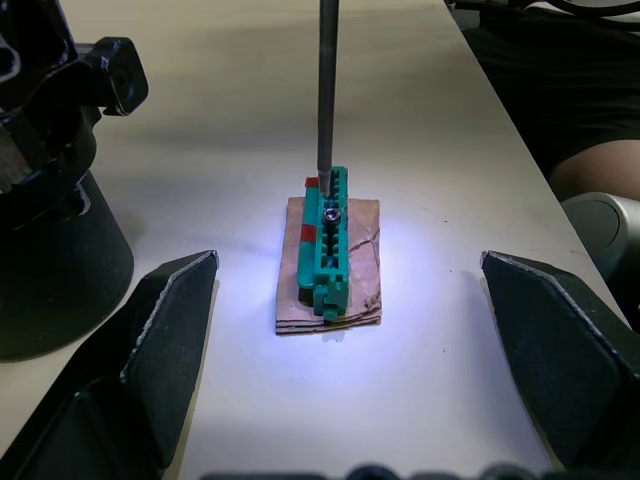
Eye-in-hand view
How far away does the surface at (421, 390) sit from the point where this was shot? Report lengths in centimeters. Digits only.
9
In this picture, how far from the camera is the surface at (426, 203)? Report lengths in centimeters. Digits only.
13
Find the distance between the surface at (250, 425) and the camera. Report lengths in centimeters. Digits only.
8
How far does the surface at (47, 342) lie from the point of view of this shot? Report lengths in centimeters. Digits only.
9
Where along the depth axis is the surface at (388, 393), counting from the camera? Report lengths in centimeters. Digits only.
9
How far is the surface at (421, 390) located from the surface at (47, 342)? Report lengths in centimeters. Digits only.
9
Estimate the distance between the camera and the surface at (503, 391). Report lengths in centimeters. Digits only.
9
